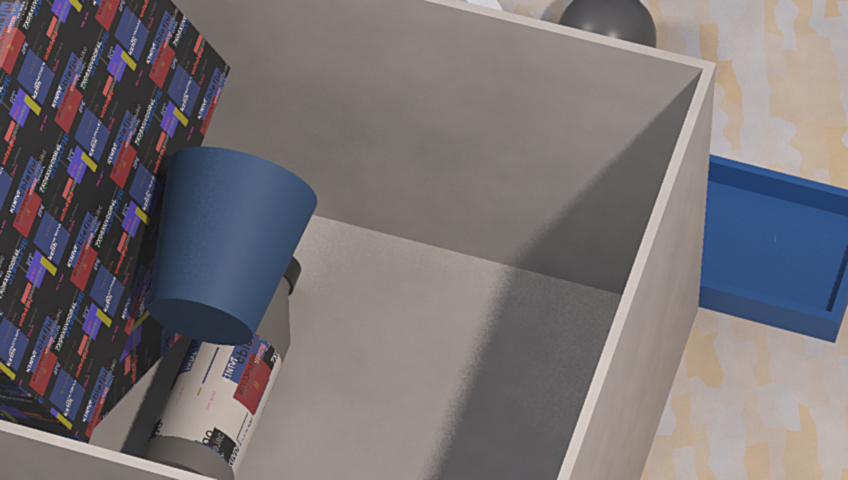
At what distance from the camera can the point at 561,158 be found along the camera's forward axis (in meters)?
1.83

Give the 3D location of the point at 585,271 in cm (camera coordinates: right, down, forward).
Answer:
(8.7, 1.7, 190.5)

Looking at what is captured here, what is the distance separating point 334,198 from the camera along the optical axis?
1926 mm

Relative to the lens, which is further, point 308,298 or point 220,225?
point 308,298

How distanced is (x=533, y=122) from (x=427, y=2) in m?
0.10

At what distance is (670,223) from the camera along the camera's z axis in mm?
1713

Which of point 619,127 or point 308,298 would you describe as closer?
point 619,127

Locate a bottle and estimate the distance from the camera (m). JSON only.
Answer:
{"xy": [222, 395], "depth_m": 1.826}

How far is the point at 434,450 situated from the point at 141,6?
29.9cm

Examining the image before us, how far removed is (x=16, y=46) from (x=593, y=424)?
1.048ft

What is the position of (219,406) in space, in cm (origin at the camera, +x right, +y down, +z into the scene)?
(-10.5, 8.6, 182.2)

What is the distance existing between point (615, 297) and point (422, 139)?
146mm

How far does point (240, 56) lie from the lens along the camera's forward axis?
1845 millimetres

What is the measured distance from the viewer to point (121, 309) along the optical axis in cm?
173.8

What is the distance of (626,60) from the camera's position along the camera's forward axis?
1.74 m

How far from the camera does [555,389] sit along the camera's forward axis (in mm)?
1879

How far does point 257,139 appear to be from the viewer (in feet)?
6.25
